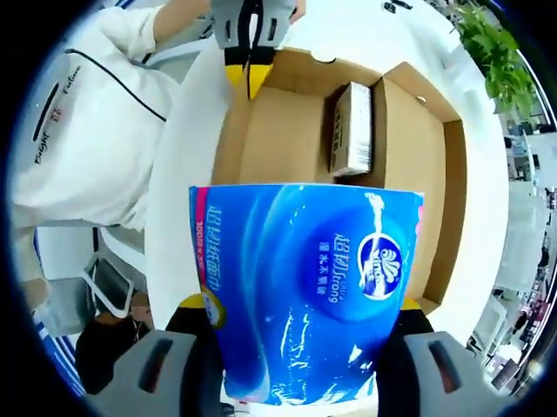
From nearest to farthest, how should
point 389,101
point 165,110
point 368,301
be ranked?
point 368,301
point 389,101
point 165,110

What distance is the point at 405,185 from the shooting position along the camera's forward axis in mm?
173

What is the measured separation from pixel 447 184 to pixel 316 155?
212 millimetres

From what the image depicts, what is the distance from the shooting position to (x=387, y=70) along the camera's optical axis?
0.151m

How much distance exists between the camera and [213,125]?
222 millimetres

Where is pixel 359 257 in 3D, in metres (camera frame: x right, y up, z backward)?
(0.021, -0.014, -0.054)

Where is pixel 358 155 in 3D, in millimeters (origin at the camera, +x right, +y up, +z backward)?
(70, 62, -183)

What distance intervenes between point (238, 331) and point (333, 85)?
271 mm

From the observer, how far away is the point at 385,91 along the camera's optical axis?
0.517 feet

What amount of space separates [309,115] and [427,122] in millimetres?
178

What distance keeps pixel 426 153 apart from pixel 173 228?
14.28 inches

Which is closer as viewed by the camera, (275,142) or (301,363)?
(301,363)

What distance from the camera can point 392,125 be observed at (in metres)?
0.162

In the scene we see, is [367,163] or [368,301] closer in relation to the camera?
[368,301]

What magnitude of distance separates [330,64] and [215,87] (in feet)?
0.571

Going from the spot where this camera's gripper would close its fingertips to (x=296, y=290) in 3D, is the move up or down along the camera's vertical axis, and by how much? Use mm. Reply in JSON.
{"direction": "up", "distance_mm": 30}

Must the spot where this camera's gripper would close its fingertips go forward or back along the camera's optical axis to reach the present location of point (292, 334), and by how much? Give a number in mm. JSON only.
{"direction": "back", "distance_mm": 73}

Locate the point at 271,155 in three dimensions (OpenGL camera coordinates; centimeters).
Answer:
(-2.9, 7.5, -23.5)

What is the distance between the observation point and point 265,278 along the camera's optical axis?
55 millimetres

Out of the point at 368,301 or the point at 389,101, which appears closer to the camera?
the point at 368,301

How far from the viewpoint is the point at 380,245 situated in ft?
0.179

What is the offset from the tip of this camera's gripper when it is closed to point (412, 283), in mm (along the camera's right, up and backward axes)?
(154, -45, -74)

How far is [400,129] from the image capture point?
0.166 metres

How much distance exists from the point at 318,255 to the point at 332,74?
225 millimetres

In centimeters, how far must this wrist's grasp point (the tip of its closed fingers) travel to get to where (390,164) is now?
13.9

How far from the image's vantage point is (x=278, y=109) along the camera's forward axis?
23.2 cm

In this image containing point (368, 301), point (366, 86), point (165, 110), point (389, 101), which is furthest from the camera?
point (165, 110)
